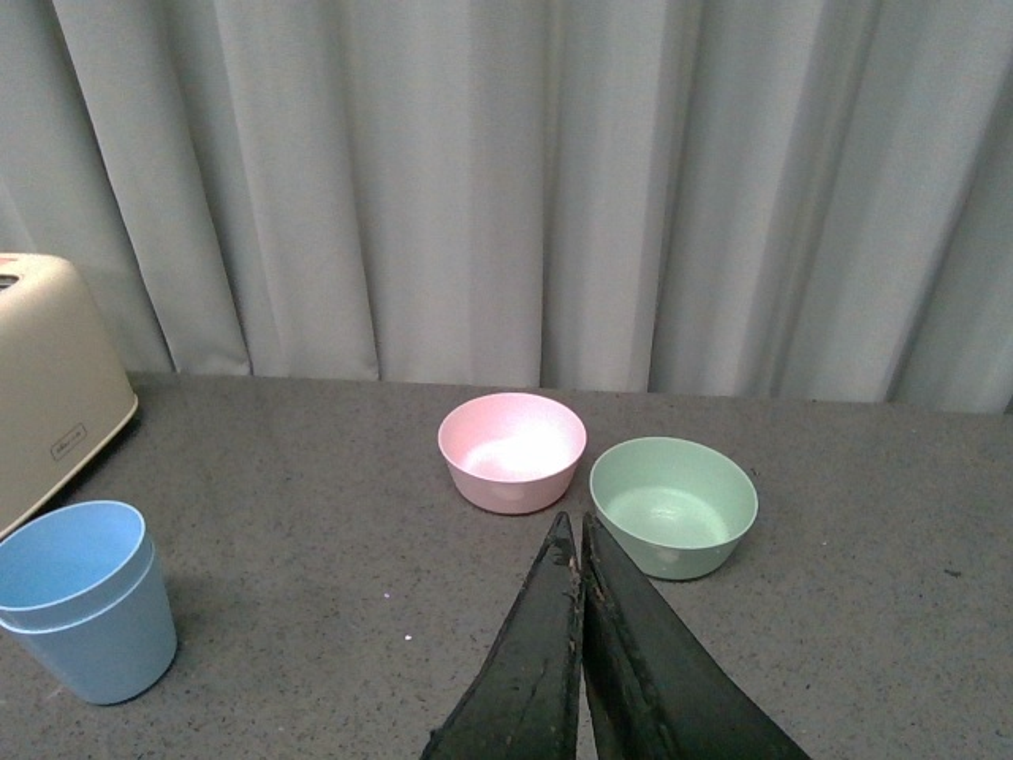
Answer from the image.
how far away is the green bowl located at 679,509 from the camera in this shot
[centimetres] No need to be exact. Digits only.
50

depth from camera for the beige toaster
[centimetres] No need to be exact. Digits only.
51

